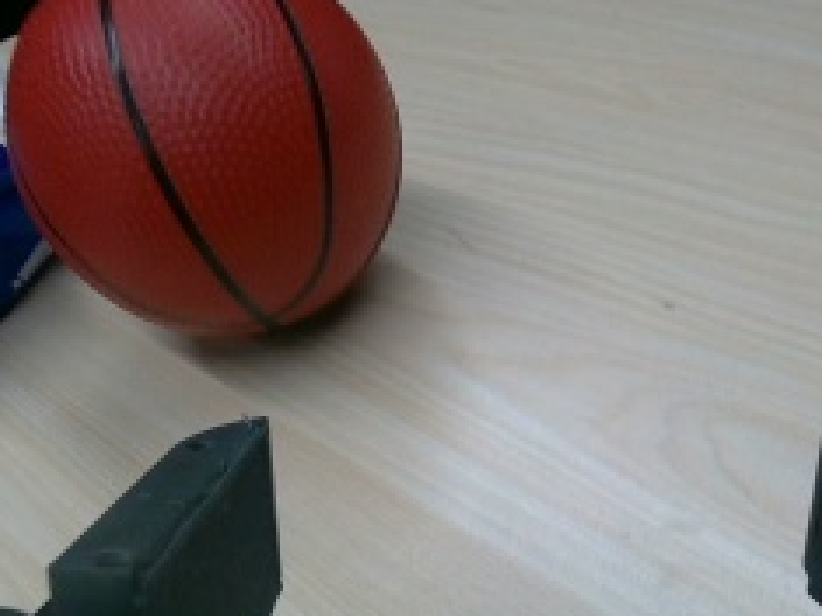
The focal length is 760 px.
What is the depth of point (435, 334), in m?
0.274
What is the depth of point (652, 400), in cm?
23.9
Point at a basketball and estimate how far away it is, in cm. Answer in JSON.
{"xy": [204, 145], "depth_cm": 20.5}
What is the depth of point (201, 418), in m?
0.263
